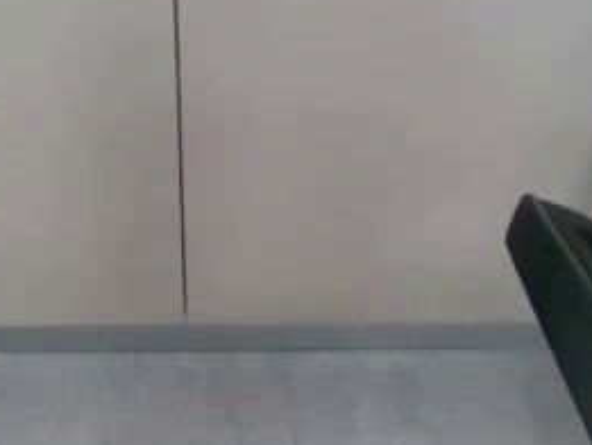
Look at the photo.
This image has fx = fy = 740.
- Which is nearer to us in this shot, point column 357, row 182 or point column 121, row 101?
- Point column 121, row 101.
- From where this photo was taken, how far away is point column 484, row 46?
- 64.7 centimeters.
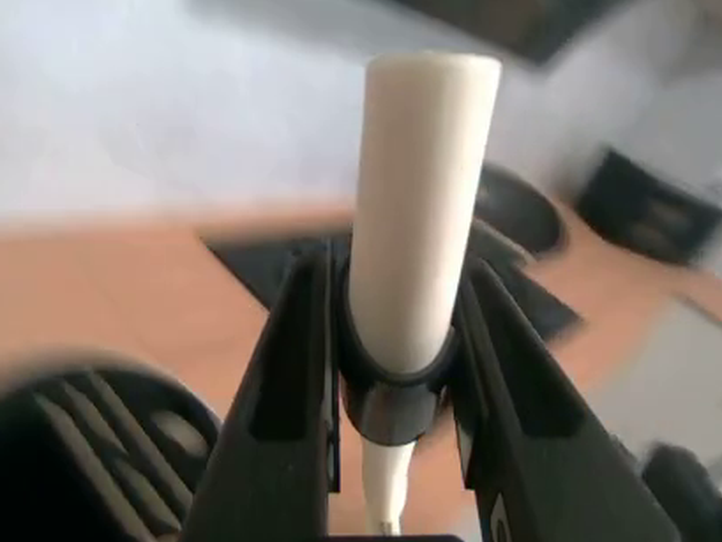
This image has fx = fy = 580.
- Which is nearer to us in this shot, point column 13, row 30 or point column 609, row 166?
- Point column 13, row 30.
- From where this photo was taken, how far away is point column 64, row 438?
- 28.6 centimeters.
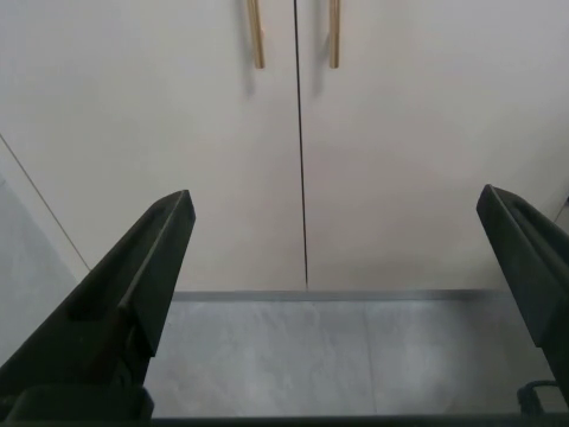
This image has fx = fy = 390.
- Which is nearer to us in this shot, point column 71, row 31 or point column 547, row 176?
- Point column 71, row 31.
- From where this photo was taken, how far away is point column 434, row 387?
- 74.7 centimeters.
